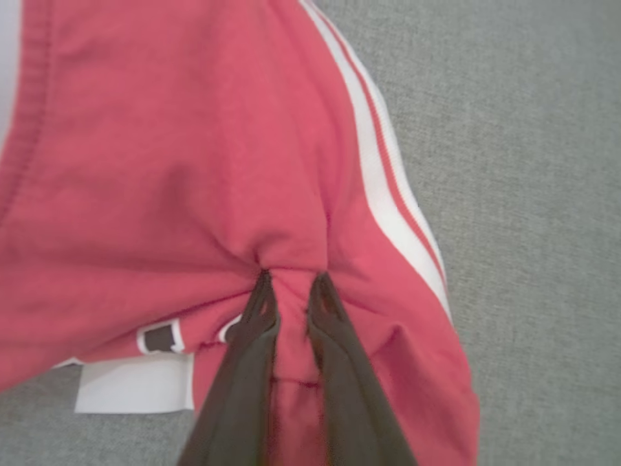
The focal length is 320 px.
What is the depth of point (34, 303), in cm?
9.2
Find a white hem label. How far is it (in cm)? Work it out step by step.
Pixel: (132, 388)
Endpoints: (79, 383), (189, 383)
Span in the image = 189 − 79 = 110 px
True span ≈ 3.4 cm
Distance from the camera = focal length × true span / span in the image = 320 × 3.4 / 110 = 9.9 cm
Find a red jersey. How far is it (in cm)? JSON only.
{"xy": [139, 162], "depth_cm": 9.7}
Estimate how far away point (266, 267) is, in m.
0.094
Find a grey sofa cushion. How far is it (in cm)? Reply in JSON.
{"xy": [559, 258], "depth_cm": 12.3}
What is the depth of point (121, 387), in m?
0.097
